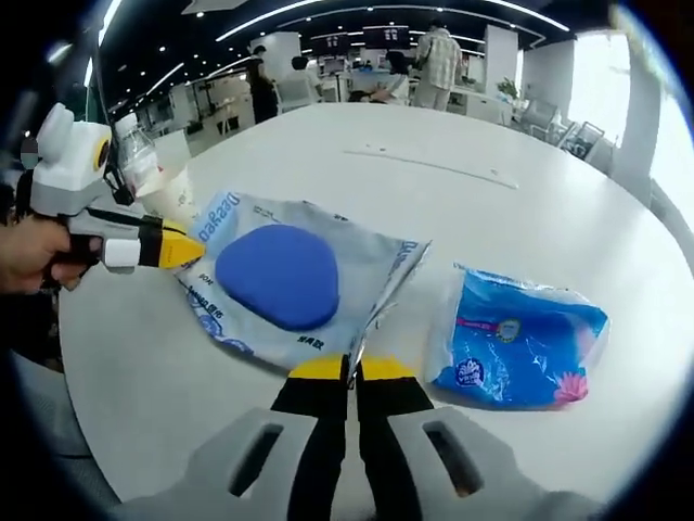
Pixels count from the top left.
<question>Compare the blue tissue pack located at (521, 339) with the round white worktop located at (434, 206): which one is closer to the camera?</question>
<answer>the blue tissue pack</answer>
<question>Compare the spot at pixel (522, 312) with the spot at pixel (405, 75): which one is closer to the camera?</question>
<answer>the spot at pixel (522, 312)</answer>
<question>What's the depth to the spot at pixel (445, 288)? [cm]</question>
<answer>16.4 cm</answer>
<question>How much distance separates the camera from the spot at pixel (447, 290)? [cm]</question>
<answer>16.2 cm</answer>
